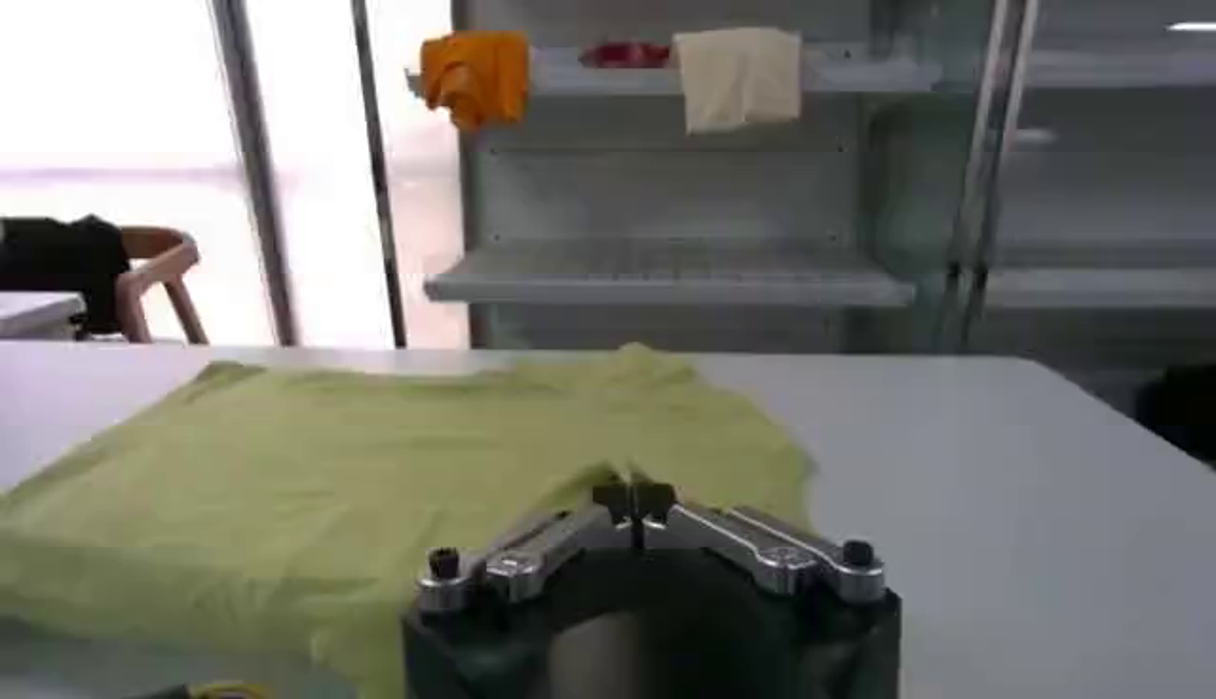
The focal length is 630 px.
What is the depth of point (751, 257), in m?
1.33
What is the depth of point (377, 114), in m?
1.02
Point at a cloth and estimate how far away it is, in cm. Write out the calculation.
Pixel: (741, 63)
Endpoints: (683, 84), (798, 72)
Size in the image = √((798 − 683)² + (84 − 72)²) = 116 px
Real size ≈ 19.0 cm
Distance from the camera = focal length × real size / size in the image = 630 × 19.0 / 116 = 103.2 cm
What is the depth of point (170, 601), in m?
0.31
